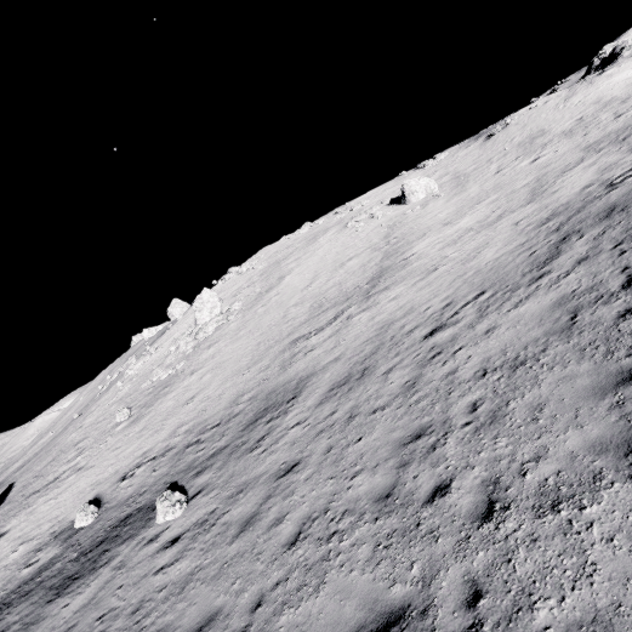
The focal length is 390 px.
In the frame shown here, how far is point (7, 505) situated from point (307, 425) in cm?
2843

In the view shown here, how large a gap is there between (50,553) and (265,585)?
13834 mm

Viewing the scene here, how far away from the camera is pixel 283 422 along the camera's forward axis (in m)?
14.6

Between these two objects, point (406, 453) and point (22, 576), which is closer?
point (406, 453)

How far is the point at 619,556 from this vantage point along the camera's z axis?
4.89 meters

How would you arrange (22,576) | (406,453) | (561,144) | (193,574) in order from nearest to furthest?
1. (406,453)
2. (193,574)
3. (22,576)
4. (561,144)

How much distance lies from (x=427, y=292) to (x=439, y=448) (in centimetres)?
1069

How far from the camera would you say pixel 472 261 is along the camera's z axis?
18363mm

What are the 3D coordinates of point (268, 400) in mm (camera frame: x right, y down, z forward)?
(-2177, 3780, 17666)

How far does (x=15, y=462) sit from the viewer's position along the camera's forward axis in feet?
182

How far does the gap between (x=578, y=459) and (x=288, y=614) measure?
538cm

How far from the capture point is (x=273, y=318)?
97.5 ft

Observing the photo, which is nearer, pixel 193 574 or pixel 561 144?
pixel 193 574

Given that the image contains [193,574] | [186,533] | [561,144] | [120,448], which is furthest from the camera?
[561,144]

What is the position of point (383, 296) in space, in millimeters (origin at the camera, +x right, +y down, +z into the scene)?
(3654, -1108, 21346)

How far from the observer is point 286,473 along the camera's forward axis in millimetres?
11195

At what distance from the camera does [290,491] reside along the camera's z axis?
10252 millimetres

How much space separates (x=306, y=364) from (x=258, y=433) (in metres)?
4.90

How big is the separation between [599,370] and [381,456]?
15.7 ft

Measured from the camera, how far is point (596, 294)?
10.2 meters

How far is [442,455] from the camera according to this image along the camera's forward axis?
8.20 metres

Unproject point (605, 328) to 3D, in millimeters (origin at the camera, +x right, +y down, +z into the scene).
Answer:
(6303, 238, 8778)

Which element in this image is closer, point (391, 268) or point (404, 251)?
point (391, 268)
